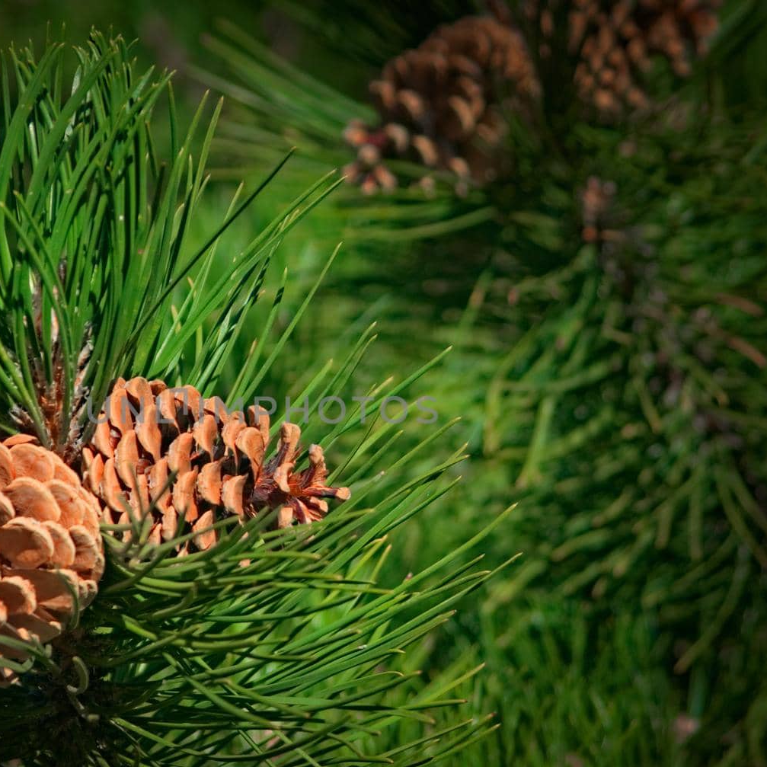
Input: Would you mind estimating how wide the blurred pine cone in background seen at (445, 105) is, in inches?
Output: My estimate is 2.1 inches.
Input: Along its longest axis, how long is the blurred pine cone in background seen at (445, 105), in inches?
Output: About 3.0 inches, I think.
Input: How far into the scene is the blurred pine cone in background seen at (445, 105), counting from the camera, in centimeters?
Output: I'd estimate 51.0 centimeters.
